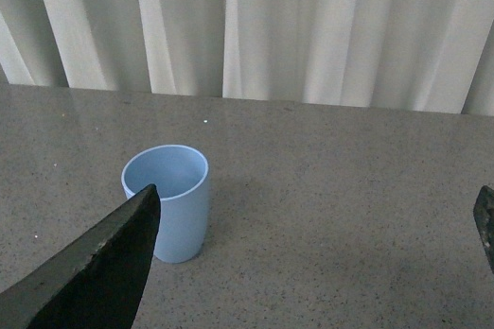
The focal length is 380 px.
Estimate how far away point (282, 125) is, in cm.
63.0
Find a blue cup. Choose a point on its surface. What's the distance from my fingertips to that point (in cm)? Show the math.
Where the fingertips would meet: at (312, 199), depth ≈ 10.2 cm
Blue cup: at (177, 168), depth ≈ 39.7 cm
Forward = object depth − fingertip depth = 39.7 − 10.2 = 29.5 cm
Right of the fingertips ≈ -11.5 cm
Down from the fingertips ≈ 3.0 cm
Total distance = √(forward² + right² + down²) = √(29.5² + (-11.5)² + 3.0²) = 31.8 cm
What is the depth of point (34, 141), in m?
0.570
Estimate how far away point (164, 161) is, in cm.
39.1
